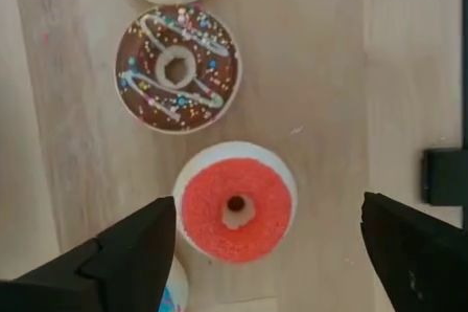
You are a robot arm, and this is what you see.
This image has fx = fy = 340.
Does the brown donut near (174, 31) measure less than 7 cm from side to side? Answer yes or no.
Yes
